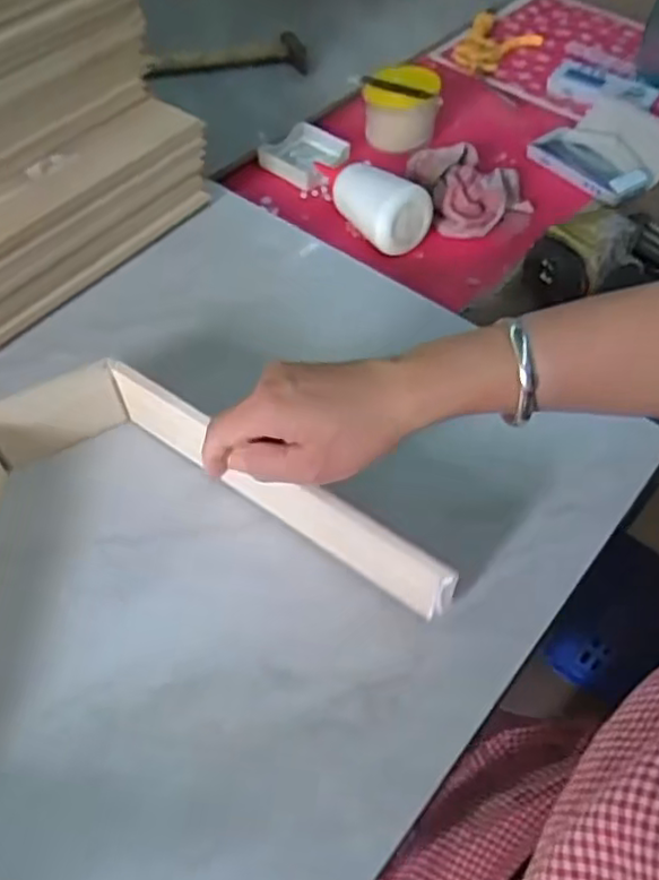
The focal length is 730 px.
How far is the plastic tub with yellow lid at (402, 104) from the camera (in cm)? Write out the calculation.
Opposite edges: (401, 65), (401, 155)
True size: about 9.8 cm
Apparent size = 155 - 65 = 90 px
Depth = focal length * true size / apparent size = 730 * 9.8 / 90 = 79.5 cm
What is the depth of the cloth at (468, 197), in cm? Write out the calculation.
Opposite edges: (444, 146), (484, 237)
True size: about 10.2 cm
Apparent size = sqrt((484 - 444)^2 + (237 - 146)^2) = 99 px
Depth = focal length * true size / apparent size = 730 * 10.2 / 99 = 75.2 cm
